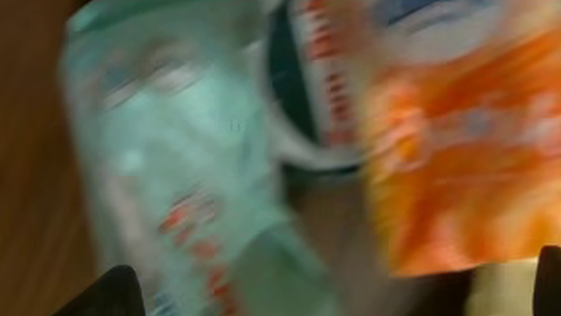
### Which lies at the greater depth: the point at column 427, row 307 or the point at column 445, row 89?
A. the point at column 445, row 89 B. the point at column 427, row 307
B

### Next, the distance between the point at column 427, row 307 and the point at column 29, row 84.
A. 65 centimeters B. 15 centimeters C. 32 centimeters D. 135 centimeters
B

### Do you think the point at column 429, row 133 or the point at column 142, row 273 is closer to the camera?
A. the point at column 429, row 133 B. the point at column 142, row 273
A

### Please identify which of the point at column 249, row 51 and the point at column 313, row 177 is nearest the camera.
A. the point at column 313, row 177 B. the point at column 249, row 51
B

